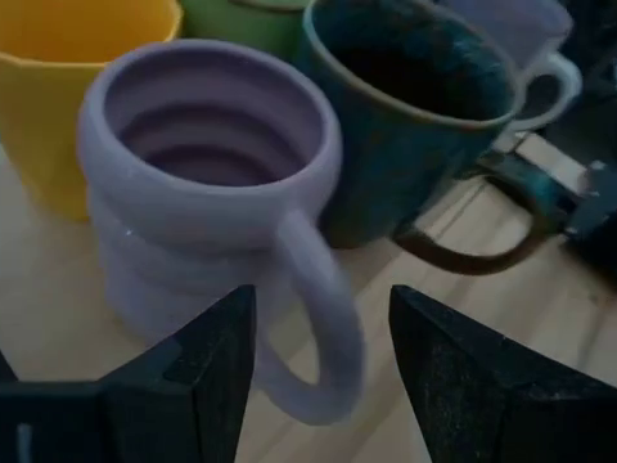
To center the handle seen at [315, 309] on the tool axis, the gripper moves 0.4 centimetres to the left and 0.3 centimetres down.
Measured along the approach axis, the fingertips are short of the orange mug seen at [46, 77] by 5.2 centimetres.
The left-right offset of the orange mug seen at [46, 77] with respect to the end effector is 9.3 centimetres to the left.
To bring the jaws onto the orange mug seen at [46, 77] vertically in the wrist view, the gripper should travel 5.8 centimetres up.
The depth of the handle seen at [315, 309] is 11.4 centimetres.
